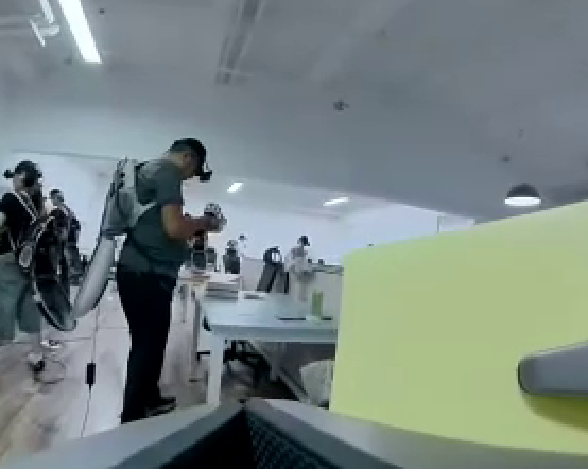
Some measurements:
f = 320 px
[request] distance from camera to the spot at pixel <151, 83>? I need it in m.
[reply] about 3.65 metres
[request] Please tell me whether the spot at pixel <177, 32> or the spot at pixel <202, 94> is farther from the camera.
[reply] the spot at pixel <202, 94>
[request] The spot at pixel <332, 272> and the spot at pixel <1, 164>: which is further from the camera?
[reply] the spot at pixel <1, 164>
[request] Please estimate how far the spot at pixel <1, 164> lies from the spot at pixel <1, 366>. I need it in m.
[reply] about 2.95 metres
[request] Can you tell if the spot at pixel <56, 130> is closer to the camera than the spot at pixel <1, 366>? Write 1 for yes and 0 for no.
[reply] 0
[request] What distance is there between the spot at pixel <177, 32> and the spot at pixel <151, 83>? I need it in m.
[reply] about 0.91 metres
